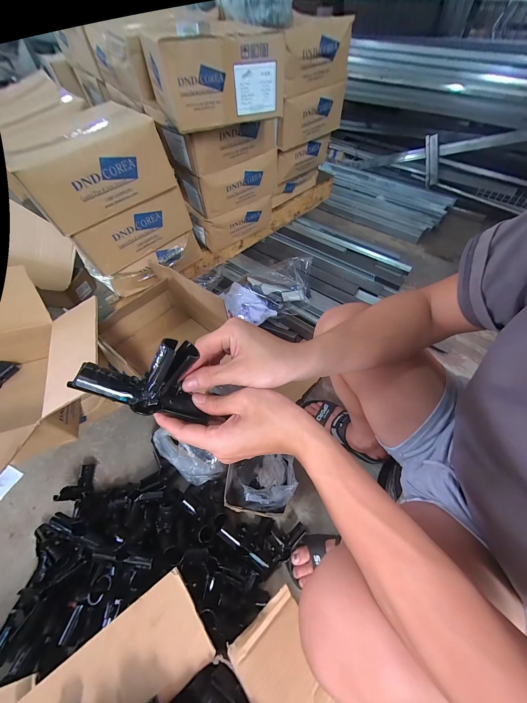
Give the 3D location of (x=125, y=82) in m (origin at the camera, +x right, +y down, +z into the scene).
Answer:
(-0.405, -0.786, 0.724)

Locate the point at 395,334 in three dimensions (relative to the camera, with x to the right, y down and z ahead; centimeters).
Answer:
(16.8, -2.2, 31.6)

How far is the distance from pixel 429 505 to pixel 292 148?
42.37 inches

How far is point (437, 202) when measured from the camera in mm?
1447

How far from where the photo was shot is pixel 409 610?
0.18m

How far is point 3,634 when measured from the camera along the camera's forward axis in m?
0.47

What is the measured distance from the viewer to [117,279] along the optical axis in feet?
2.46

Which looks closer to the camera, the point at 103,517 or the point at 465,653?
the point at 465,653

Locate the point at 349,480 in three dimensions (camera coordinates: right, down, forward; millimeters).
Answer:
(77, 116, 222)

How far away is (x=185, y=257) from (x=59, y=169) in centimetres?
35.7

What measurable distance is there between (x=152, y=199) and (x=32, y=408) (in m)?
0.59

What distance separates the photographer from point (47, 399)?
0.50 m

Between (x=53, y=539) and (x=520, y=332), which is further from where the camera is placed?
(x=53, y=539)

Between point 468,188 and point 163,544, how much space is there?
7.339 feet

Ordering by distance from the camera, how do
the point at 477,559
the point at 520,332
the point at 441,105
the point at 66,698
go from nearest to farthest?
1. the point at 520,332
2. the point at 477,559
3. the point at 66,698
4. the point at 441,105

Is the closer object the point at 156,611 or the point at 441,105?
the point at 156,611

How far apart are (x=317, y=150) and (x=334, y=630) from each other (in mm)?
1288

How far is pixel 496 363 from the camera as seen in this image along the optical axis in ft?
0.85

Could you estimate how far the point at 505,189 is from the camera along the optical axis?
1.43 m

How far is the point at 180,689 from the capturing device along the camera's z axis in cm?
37.2

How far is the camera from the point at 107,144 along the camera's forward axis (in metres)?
0.52

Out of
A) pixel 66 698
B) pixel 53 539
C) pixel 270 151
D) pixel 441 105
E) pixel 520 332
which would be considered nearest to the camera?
pixel 520 332

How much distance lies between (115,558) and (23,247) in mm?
1037
